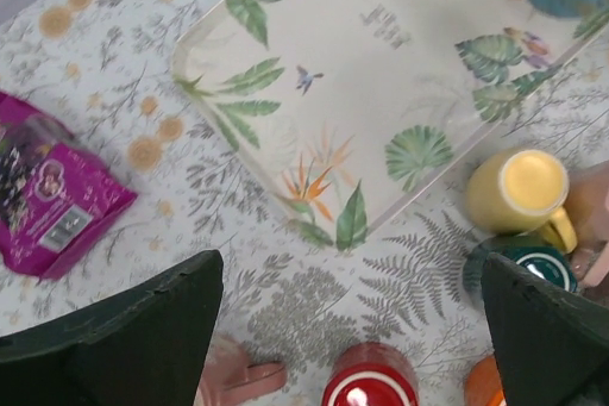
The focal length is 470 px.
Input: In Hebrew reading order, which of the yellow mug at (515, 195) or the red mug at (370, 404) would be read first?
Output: the yellow mug
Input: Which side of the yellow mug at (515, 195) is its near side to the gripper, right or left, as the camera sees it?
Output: left
